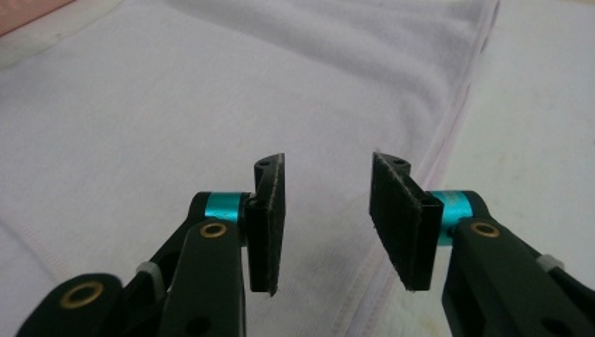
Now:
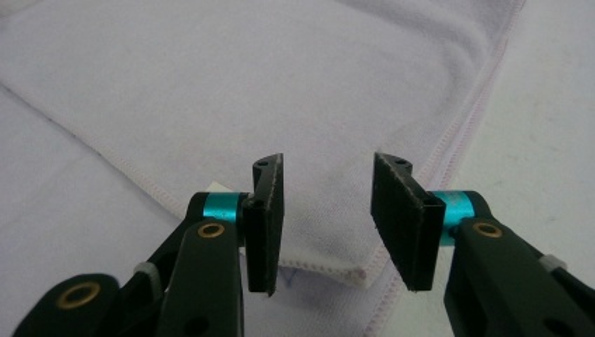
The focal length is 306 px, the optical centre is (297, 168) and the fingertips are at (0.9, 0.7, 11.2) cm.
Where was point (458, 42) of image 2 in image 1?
[416, 93]
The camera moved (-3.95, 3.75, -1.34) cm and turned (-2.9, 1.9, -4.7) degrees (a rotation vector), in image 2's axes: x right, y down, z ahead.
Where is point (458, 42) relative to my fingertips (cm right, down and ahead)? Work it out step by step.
Match in image 1: (416, 93)
Lens distortion: small
With the camera's turn undone = (416, 93) rotated by (2.9, -1.9, 4.7) degrees = (412, 87)
Shift in x = 412 − 458 = -46 px
Pixels from centre = 412 − 297 = 115 px
Depth = (focal length × move right − pixels from centre × move ahead) / shift = (306 × (-3.95) − 115 × (-1.34)) / (-46) = (-1208.7 − (-154.1)) / (-46) = -1054.6 / (-46) = 22.9 cm
Right of the camera = (x − centre x) × depth / focal length = (458 − 297) × 22.9 / 306 = 12.0 cm
Down from the camera = (y − centre y) × depth / focal length = (42 − 168) × 22.9 / 306 = -9.4 cm
From the fingertips = (right, down, depth) − fingertips = (12.0, -9.4, 22.9) − (0.9, 0.7, 11.2) = (11.1, -10.1, 11.7) cm
Between the fingers? no
